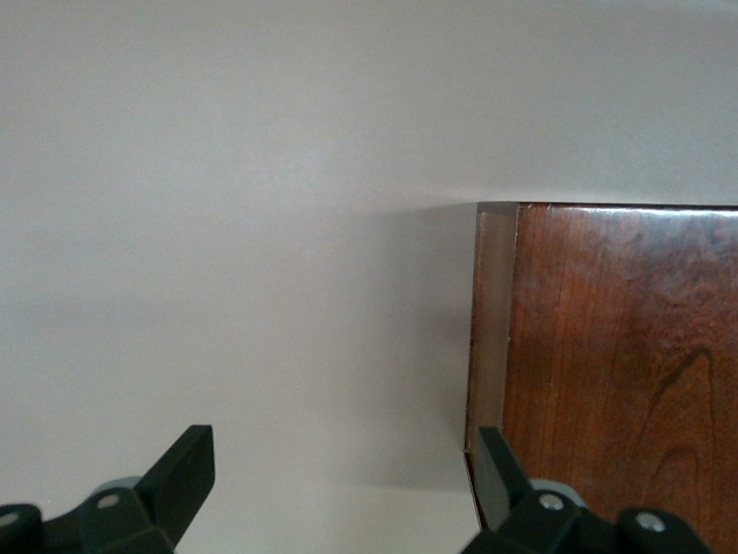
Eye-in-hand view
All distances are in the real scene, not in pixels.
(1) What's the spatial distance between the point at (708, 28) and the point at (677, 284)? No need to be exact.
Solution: 36 cm.
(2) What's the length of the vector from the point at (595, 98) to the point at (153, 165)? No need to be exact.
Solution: 56 cm.
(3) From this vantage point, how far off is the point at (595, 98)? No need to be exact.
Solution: 53 cm.
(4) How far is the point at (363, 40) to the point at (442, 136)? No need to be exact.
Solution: 15 cm.
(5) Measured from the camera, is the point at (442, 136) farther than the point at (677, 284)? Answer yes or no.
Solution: Yes.
